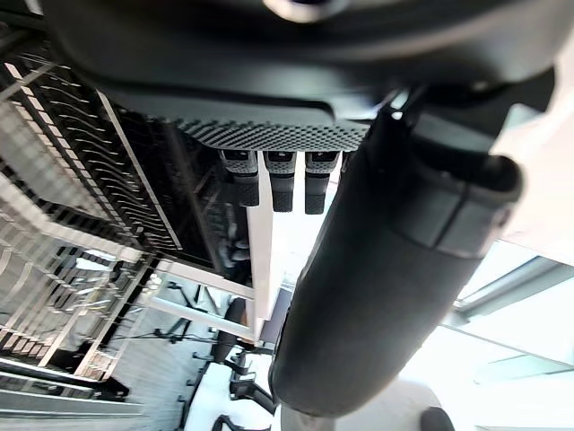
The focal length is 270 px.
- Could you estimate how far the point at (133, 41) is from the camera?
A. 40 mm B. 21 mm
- A
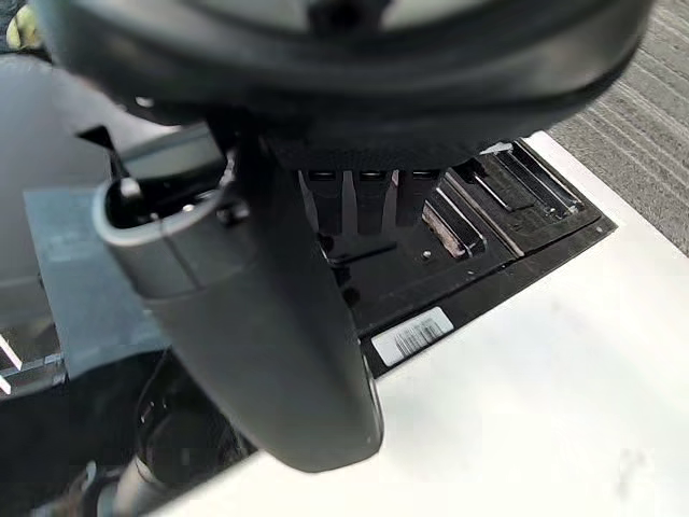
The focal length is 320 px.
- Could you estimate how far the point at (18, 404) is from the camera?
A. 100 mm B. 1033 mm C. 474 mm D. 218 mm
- A
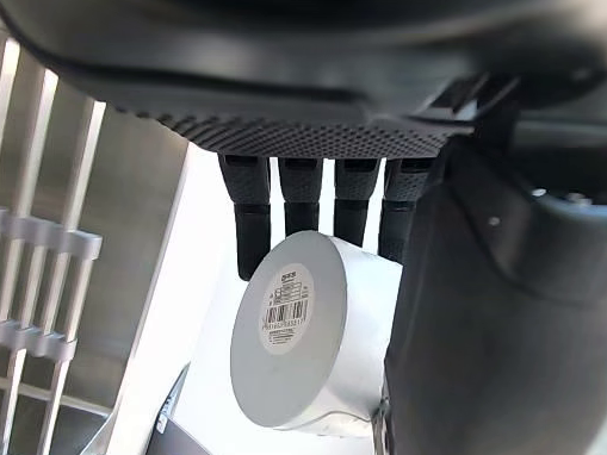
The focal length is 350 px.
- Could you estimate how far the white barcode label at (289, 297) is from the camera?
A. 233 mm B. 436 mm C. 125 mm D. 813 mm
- C
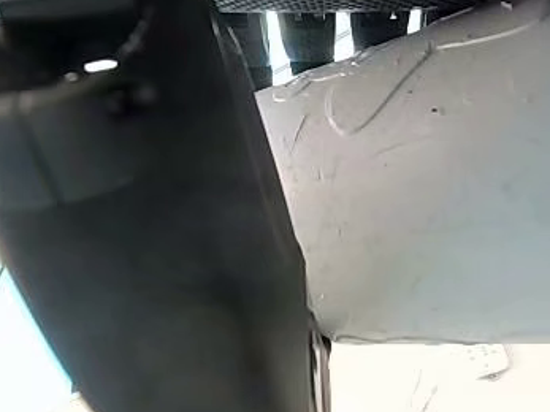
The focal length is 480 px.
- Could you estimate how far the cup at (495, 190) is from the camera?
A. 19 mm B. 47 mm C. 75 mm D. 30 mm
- C
